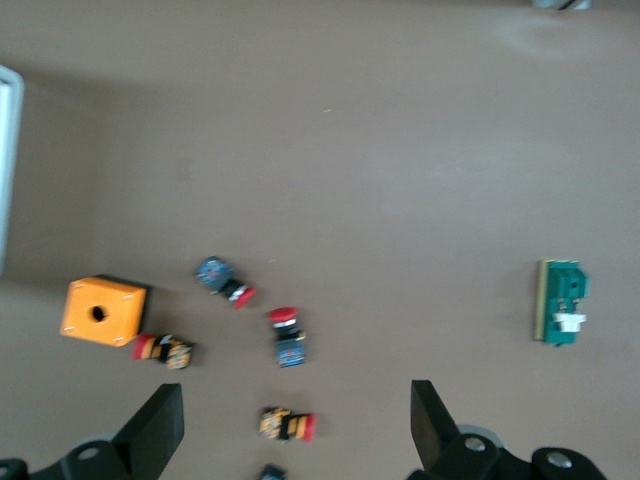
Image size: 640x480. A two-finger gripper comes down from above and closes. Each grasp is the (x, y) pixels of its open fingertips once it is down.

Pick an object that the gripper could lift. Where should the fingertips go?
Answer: [[205, 295], [243, 265]]

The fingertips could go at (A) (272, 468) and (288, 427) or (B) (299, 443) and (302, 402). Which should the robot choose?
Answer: B

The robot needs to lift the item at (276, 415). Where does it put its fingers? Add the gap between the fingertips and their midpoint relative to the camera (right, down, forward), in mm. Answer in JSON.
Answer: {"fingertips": [[258, 419], [317, 424]], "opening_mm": 87, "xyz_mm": [-51, 259, 564]}

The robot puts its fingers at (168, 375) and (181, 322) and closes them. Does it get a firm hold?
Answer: Yes

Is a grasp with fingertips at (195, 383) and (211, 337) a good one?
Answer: No

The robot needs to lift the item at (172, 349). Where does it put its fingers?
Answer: [[159, 370], [177, 323]]

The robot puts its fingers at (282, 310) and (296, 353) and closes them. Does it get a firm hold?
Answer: No

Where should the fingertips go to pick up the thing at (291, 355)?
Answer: [[269, 338], [310, 330]]

